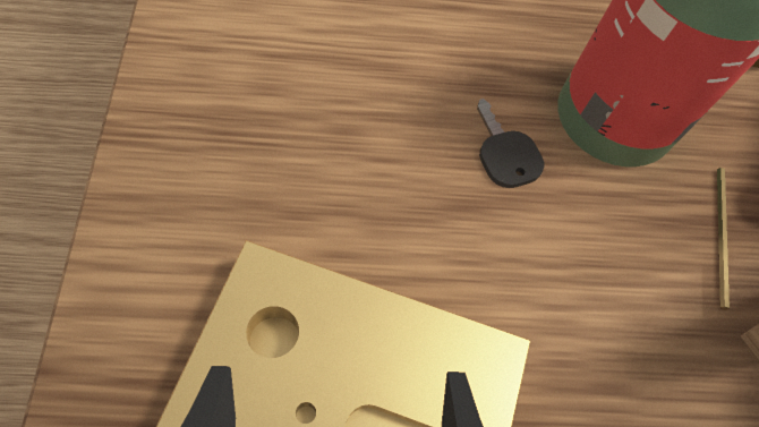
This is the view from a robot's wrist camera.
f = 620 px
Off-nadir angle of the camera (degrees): 27
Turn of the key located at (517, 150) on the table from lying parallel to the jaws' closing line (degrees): 69
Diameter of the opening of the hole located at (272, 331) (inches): 0.7
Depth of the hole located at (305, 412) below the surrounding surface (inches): 0.3
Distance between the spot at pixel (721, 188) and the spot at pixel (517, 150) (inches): 3.5
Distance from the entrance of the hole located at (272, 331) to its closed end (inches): 0.5
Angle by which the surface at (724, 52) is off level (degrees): 90
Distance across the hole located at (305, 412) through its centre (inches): 0.3
